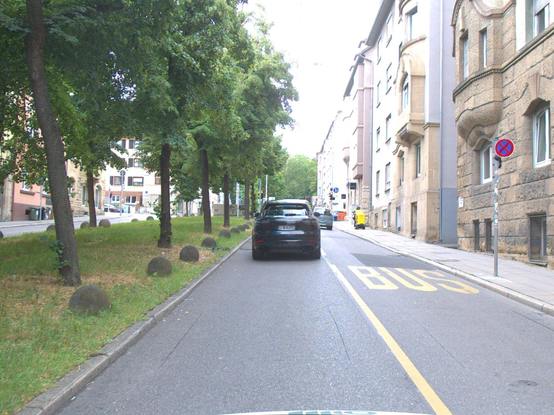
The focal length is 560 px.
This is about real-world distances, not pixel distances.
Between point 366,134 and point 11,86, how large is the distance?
4047 centimetres

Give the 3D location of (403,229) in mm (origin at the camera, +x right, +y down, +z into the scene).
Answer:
(7164, 1188, 31253)

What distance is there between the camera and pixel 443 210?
2594 cm

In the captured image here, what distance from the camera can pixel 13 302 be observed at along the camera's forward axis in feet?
24.0

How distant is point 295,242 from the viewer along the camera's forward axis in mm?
15139

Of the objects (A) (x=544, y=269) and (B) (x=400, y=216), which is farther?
(B) (x=400, y=216)

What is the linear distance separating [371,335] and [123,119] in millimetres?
7840

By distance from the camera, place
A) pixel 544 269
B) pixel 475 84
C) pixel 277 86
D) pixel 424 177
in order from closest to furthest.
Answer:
pixel 544 269
pixel 475 84
pixel 277 86
pixel 424 177

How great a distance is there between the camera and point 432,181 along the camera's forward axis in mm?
26114

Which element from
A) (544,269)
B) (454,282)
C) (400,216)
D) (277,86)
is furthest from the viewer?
(400,216)

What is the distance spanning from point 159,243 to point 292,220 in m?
4.02

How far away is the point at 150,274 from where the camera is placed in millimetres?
10849

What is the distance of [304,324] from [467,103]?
44.4ft

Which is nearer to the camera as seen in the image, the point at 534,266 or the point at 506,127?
the point at 534,266

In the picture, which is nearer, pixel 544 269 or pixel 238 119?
pixel 544 269

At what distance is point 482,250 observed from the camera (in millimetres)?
18709

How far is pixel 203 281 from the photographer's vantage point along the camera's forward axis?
37.3ft

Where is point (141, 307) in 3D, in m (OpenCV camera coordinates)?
(-1.80, 1.27, 7.54)

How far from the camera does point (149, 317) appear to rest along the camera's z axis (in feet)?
23.6

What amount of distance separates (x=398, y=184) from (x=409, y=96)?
7.52 meters

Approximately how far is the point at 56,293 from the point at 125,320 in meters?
1.91

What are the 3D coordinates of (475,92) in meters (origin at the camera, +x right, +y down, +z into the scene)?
(6.38, -3.52, 17.64)

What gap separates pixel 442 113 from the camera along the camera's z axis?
86.0ft
